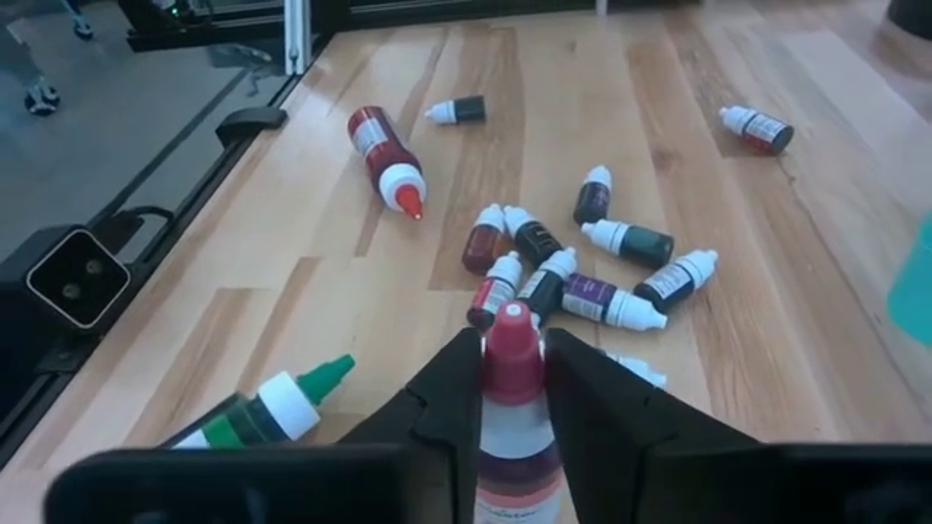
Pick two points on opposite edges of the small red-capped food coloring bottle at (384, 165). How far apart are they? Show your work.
Real size ≈ 3.0 cm
Endpoints: (370, 173), (411, 152)
Size in pixels = √((411 − 370)² + (173 − 152)²) = 46 px
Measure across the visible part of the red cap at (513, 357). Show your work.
Real size ≈ 2.2 cm
Endpoints: (513, 302), (513, 403)
Size in pixels = 403 − 302 = 101 px
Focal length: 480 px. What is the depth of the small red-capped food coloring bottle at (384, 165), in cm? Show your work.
Depth = focal length × real size / size in pixels = 480 × 3.0 / 46 = 31.3 cm
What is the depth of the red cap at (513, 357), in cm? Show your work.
Depth = focal length × real size / size in pixels = 480 × 2.2 / 101 = 10.5 cm
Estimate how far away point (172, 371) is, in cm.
24.5
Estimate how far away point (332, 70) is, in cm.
48.9
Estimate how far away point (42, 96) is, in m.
2.698
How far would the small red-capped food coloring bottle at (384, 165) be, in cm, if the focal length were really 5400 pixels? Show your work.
Depth = focal length × real size / size in pixels = 5400 × 3.0 / 46 = 352.2 cm
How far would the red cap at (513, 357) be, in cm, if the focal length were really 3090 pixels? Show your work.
Depth = focal length × real size / size in pixels = 3090 × 2.2 / 101 = 67.3 cm
